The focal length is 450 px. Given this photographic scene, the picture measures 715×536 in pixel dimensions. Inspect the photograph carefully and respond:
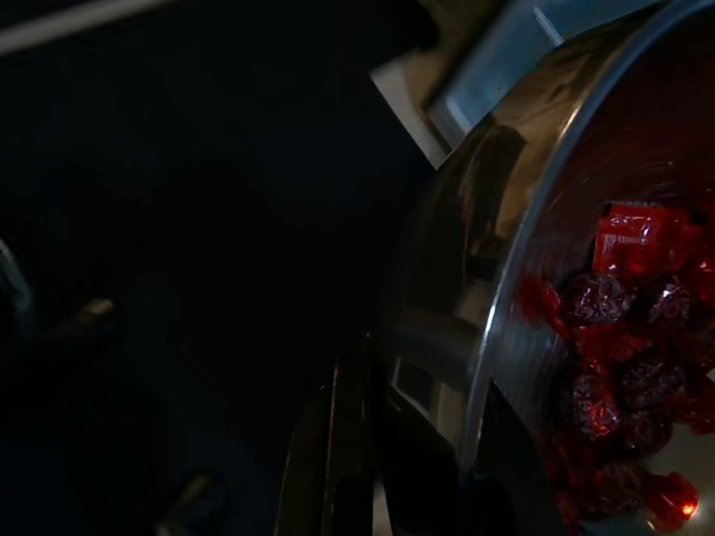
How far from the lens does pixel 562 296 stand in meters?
0.156

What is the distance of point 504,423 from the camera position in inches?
2.75

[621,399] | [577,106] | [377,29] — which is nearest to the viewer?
[577,106]

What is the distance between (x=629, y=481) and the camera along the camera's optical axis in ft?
0.520

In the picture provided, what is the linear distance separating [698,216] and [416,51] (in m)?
0.812

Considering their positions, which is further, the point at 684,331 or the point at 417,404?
the point at 684,331

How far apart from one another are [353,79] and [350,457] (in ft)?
3.029

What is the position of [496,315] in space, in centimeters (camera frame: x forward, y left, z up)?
(6.2, -1.9, -0.7)

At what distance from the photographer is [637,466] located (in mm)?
159

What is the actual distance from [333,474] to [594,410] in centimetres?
12.4

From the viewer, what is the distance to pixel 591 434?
154 mm

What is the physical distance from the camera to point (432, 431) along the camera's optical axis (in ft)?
0.226

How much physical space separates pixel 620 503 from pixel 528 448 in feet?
0.410

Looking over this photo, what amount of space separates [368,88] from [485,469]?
0.919 meters

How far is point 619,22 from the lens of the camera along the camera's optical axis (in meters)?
0.078

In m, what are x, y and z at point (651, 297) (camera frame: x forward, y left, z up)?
(0.153, -0.100, -0.012)

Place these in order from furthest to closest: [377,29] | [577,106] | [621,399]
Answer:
1. [377,29]
2. [621,399]
3. [577,106]

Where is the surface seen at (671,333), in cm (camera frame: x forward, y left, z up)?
(15.5, -10.8, -2.4)

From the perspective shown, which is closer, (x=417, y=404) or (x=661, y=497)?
(x=417, y=404)

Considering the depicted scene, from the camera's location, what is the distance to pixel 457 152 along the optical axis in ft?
0.269

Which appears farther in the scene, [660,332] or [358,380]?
[660,332]

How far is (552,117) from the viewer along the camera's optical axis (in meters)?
0.067

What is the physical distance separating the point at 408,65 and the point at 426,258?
88.5 cm
